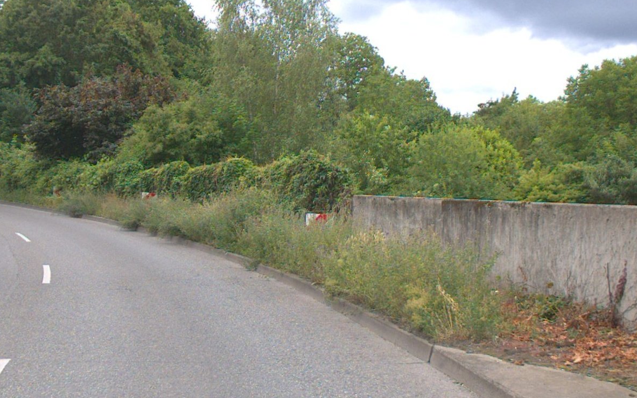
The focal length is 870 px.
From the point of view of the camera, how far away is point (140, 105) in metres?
39.7

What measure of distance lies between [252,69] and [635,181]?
56.5 feet

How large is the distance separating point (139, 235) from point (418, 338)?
1802 centimetres

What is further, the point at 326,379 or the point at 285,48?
the point at 285,48

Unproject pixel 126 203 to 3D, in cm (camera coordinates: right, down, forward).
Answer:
(-684, 17, 3070)

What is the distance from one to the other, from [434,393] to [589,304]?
2382 millimetres

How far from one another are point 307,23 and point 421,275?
93.0ft

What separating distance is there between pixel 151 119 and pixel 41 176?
1075 centimetres

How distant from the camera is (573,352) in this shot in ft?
23.3

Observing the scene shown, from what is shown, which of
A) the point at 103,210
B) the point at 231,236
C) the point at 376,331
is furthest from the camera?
the point at 103,210

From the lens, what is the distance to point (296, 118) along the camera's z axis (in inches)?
1389

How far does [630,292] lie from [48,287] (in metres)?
8.55

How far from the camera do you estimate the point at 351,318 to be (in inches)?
410

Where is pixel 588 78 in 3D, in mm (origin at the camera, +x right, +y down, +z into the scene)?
(24706, -10469, 80868)

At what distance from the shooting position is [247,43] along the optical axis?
36409 mm

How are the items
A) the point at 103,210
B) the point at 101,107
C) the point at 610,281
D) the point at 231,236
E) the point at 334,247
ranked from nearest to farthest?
the point at 610,281, the point at 334,247, the point at 231,236, the point at 103,210, the point at 101,107

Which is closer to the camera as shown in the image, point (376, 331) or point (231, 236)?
point (376, 331)

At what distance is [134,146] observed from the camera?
35991mm

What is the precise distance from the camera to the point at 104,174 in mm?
34543

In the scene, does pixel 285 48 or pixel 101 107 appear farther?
pixel 101 107

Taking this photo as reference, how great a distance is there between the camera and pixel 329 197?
1733 centimetres

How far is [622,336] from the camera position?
7487 millimetres

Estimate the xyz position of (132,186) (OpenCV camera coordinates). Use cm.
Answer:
(-700, -44, 3242)
